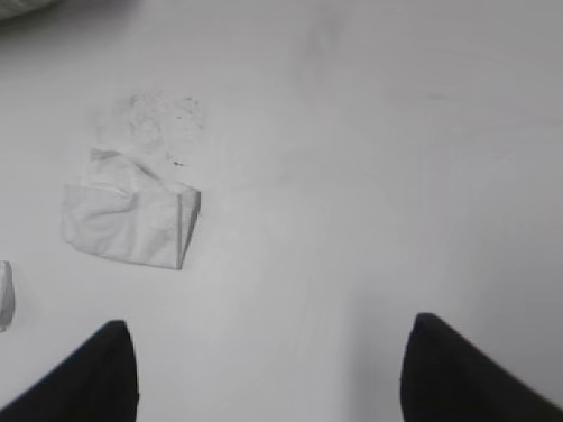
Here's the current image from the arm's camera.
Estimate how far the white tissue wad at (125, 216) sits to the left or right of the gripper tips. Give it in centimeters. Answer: Left by 7 cm
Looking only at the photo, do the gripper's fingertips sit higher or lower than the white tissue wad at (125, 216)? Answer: Lower
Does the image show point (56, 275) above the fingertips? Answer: Yes
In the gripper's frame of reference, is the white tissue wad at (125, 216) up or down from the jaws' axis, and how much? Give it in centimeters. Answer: Down by 3 cm
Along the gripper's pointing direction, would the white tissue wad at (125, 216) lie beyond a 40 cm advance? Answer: No
